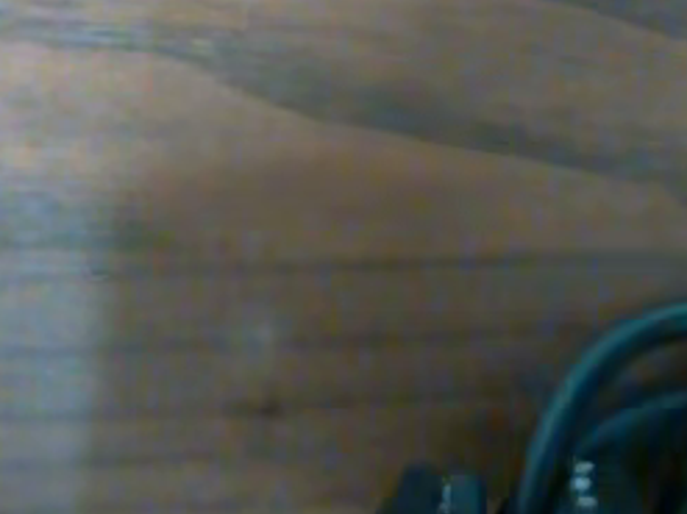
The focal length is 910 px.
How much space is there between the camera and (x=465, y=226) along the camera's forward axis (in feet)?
0.32

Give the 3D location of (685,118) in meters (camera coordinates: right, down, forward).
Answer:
(0.038, -0.016, 0.096)

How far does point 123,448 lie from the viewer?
0.10 metres

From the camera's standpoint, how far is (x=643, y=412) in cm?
9.7

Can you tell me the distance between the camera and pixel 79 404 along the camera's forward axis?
0.10 m

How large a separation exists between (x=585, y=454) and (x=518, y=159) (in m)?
0.03

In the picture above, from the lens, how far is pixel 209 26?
3.84 inches

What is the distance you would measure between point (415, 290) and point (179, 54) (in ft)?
0.12

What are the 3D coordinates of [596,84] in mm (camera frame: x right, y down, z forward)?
(28, -19, 96)

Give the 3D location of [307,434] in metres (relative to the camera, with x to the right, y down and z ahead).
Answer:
(-0.003, 0.019, 0.100)

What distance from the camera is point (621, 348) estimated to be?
0.317ft

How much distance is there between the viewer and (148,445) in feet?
0.33

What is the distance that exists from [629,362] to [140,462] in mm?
53

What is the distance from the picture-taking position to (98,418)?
0.331ft

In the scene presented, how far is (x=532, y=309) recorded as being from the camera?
98mm

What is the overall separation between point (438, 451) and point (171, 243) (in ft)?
0.12
